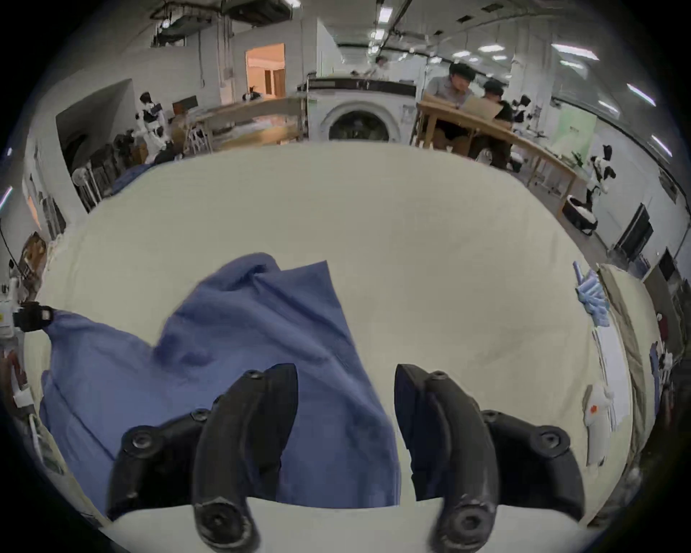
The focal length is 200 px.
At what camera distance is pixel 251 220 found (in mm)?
289

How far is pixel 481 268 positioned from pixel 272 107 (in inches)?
53.64

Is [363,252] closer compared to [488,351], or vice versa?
[488,351]

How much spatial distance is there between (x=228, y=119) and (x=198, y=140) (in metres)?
3.20

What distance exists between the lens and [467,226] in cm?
30.3

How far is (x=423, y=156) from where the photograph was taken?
1.800 ft

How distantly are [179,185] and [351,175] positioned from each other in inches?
19.02

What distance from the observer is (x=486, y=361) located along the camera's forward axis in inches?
6.35

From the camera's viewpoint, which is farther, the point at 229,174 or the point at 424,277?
the point at 229,174

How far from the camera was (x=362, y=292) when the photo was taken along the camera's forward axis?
0.696 ft

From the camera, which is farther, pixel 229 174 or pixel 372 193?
pixel 229 174

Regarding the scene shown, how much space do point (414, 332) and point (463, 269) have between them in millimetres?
122

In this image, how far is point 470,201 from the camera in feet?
1.21

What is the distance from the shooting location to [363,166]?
440mm

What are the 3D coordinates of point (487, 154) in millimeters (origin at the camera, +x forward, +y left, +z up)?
(1422, -1368, 1172)

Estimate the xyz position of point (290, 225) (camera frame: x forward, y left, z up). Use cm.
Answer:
(28.2, 7.8, 7.4)

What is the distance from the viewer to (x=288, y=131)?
50.94 inches

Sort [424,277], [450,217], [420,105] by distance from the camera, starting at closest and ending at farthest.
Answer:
[424,277]
[450,217]
[420,105]

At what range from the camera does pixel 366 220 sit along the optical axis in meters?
0.29

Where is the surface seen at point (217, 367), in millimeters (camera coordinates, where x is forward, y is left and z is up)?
(148, 114, -81)

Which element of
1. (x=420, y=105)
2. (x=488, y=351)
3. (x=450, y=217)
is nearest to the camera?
(x=488, y=351)

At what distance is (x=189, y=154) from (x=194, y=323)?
4.31 meters

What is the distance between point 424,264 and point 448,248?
5.7 centimetres
